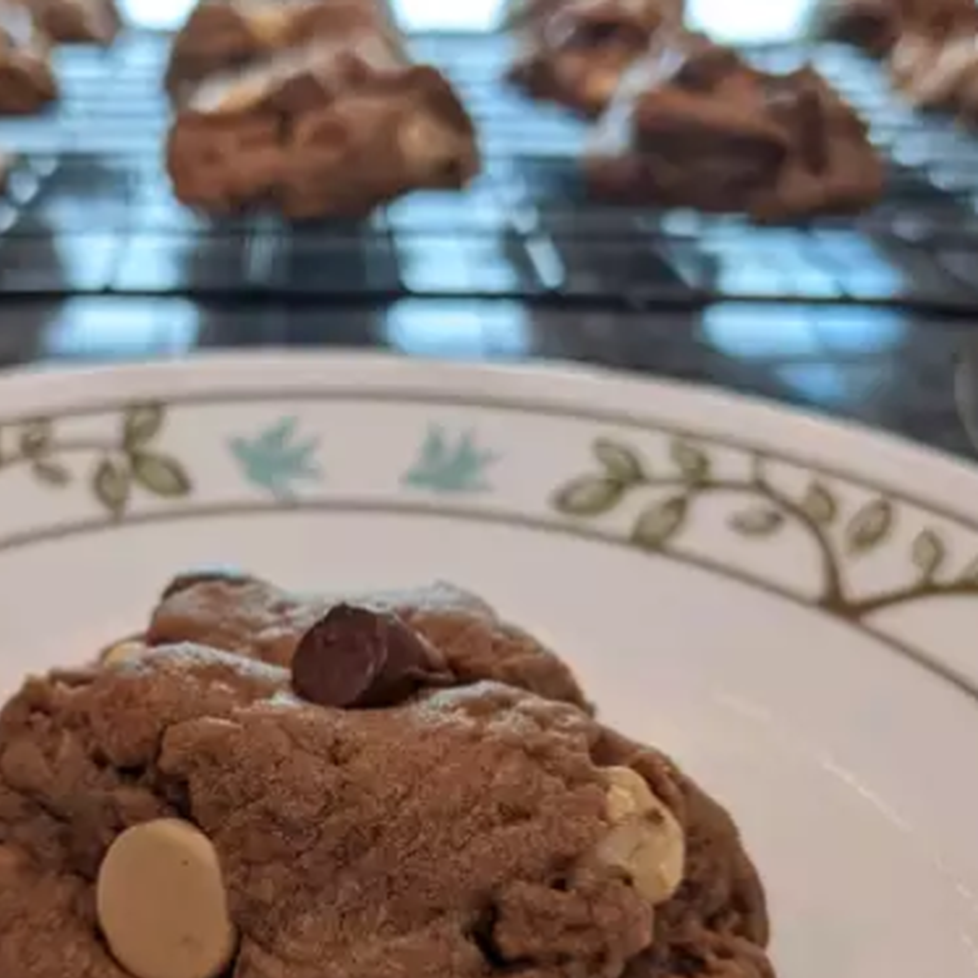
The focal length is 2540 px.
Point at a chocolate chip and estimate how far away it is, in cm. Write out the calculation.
Position in the image: (364, 660)
Edge pixels: (294, 660), (443, 660)
Apparent span = 443 - 294 = 149 px
Real span: about 1.2 cm
Depth = focal length * real span / apparent span = 2540 * 1.2 / 149 = 20.5 cm
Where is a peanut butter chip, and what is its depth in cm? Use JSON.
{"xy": [166, 906], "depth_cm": 19.2}
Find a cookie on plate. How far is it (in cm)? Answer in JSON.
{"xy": [341, 913], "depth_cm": 18.9}
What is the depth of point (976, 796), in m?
0.219
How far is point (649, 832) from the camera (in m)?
0.194
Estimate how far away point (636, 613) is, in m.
0.248
